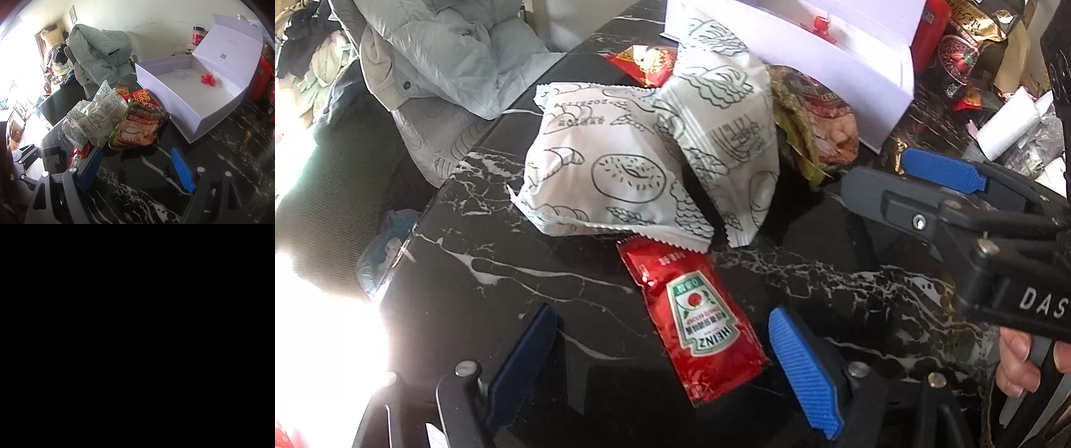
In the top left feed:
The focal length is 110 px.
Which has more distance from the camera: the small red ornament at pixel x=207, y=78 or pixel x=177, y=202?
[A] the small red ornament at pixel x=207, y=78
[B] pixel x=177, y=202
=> [A]
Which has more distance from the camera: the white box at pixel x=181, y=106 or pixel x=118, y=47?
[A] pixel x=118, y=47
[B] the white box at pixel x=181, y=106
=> [A]
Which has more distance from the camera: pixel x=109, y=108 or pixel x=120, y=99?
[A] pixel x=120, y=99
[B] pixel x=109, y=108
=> [A]
